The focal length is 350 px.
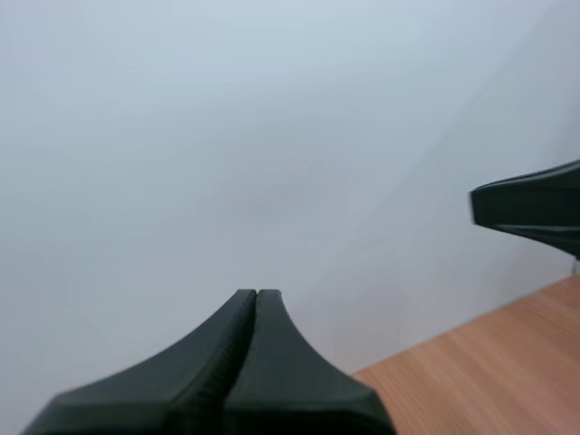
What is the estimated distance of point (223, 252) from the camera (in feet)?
1.426

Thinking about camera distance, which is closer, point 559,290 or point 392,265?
point 392,265

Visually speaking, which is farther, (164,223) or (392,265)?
(392,265)

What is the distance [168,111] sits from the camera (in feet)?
1.141

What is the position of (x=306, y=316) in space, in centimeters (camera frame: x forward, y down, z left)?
(52.5, 14.9, -1.5)

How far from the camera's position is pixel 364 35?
385 mm

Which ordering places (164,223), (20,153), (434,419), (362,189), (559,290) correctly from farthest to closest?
(559,290), (434,419), (362,189), (164,223), (20,153)

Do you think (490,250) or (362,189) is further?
(490,250)

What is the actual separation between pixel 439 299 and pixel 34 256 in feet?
1.916

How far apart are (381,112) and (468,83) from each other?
13.2 cm

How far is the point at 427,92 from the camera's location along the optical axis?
441mm

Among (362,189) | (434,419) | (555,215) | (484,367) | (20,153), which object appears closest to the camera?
(555,215)

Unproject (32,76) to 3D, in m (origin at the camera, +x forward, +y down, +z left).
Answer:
(0.301, -0.121, 0.228)

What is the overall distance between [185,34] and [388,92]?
0.773 feet

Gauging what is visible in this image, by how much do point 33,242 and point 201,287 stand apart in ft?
0.604

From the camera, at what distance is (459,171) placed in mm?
511

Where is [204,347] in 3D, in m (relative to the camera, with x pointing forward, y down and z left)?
(0.079, 0.029, 0.021)

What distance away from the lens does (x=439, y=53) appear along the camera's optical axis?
1.392 feet

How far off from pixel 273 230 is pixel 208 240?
8.0 centimetres

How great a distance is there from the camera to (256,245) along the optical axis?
44.7 centimetres

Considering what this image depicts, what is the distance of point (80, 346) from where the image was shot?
0.422 m

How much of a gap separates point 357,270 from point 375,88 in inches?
10.02

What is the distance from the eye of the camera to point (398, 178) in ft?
1.572
